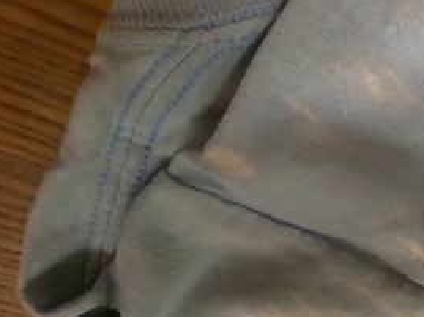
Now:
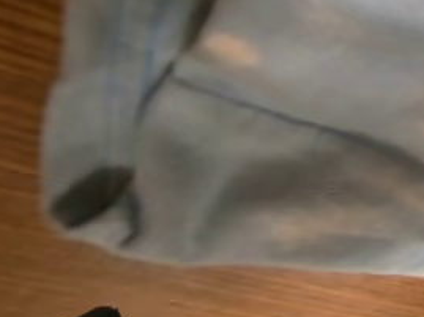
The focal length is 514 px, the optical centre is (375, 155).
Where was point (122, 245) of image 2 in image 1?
out of view
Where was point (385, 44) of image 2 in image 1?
[374, 163]
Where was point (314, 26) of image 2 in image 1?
[310, 143]
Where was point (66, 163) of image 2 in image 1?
[49, 243]
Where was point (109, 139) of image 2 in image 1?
[95, 223]
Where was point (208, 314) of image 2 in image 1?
out of view
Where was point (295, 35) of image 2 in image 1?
[292, 151]
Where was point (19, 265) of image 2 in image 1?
out of view
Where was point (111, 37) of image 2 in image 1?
[113, 131]
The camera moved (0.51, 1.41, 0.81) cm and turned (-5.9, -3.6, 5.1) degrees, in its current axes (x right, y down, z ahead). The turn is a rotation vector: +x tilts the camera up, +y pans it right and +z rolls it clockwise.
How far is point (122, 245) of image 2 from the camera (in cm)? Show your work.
In image 1: out of view, so can't triangulate
Depth: about 13.5 cm
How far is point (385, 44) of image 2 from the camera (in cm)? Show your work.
In image 1: (374, 163)
Lens distortion: small
With the camera's turn undone = (374, 163) rotated by (5.9, 3.6, -5.1) degrees = (405, 109)
Parallax in y = 109 - 44 = 65 px
Pixels from centre = 109 - 155 = -46 px
Depth = (focal length * move down - pixels from centre * move ahead) / parallax = (514 * 1.41 - (-46) * 0.81) / 65 = (724.74 - (-37.26)) / 65 = 762 / 65 = 11.7 cm
